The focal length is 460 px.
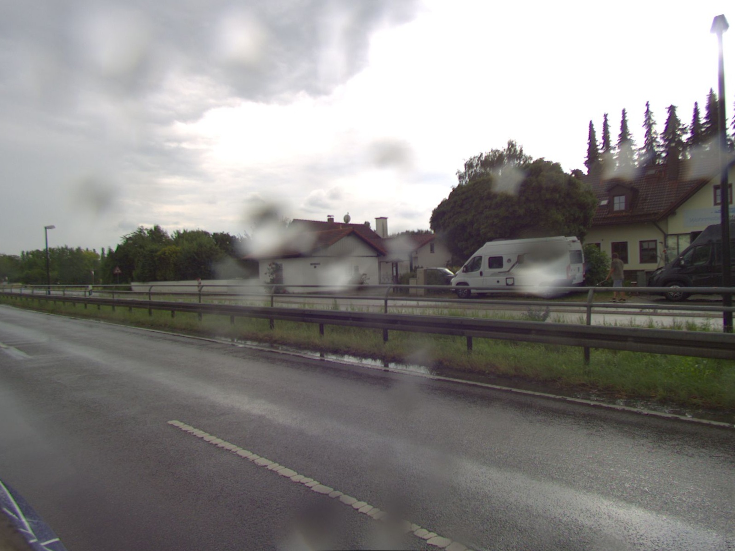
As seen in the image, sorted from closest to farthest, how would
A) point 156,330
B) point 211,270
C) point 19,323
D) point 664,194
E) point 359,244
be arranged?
point 156,330
point 19,323
point 664,194
point 359,244
point 211,270

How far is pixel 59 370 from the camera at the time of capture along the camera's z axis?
780cm

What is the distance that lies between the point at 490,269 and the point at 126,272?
47218 millimetres

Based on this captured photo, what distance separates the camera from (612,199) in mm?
29633

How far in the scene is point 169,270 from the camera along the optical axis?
4141cm

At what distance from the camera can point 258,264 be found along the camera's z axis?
37180 mm

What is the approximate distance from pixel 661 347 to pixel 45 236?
122 feet

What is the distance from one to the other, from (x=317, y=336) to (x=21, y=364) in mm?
5569

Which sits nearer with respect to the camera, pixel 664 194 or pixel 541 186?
pixel 541 186

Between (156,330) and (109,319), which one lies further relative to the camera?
(109,319)

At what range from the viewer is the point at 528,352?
783 centimetres

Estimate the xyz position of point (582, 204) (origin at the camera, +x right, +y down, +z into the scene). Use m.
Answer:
(11.12, -3.57, 23.43)

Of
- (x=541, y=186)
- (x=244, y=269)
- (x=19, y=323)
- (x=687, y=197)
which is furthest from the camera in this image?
(x=244, y=269)

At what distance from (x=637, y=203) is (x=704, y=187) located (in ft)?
12.3

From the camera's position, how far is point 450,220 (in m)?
25.5

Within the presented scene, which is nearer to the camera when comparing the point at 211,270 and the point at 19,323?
the point at 19,323

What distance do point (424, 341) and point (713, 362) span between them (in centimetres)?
482

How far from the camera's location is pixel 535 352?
7.53 metres

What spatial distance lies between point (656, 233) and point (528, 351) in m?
25.9

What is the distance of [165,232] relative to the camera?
2415 inches

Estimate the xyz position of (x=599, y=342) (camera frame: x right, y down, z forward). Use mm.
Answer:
(3183, 898, 6221)

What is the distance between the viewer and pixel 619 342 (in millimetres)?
6010

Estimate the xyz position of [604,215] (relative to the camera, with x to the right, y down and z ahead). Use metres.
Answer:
(15.57, -3.83, 29.75)
